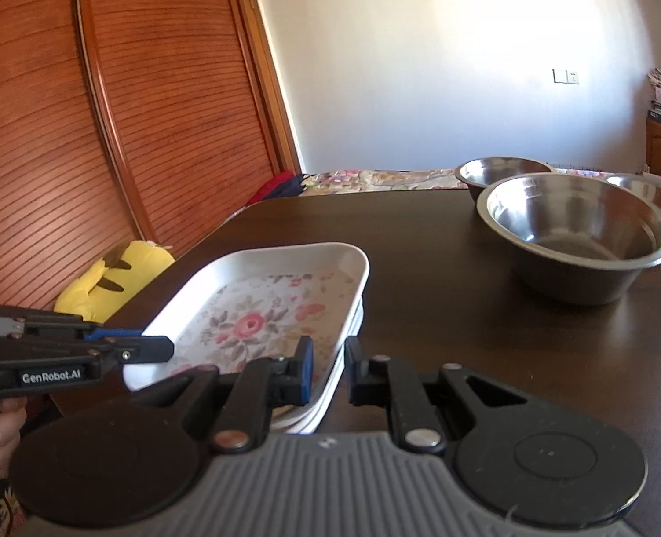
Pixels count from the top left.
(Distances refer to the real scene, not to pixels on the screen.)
A straight line from the spot at pixel 348,123 to the spot at pixel 228,75 would be 113.9 centimeters long.
The estimated depth of the spot at pixel 184,111 from the camera is 89.4 centimeters.
Looking at the spot at pixel 348,123 and the spot at pixel 199,235, what sits nearer the lens is the spot at pixel 199,235.
The spot at pixel 144,306 is at a depth of 33.4 centimeters.
The depth of the spot at pixel 228,75 is 102.8 centimeters.
The spot at pixel 535,68 is at a depth of 132.1 centimeters.
The range from the camera to the spot at pixel 497,107 is 156.4 centimeters.
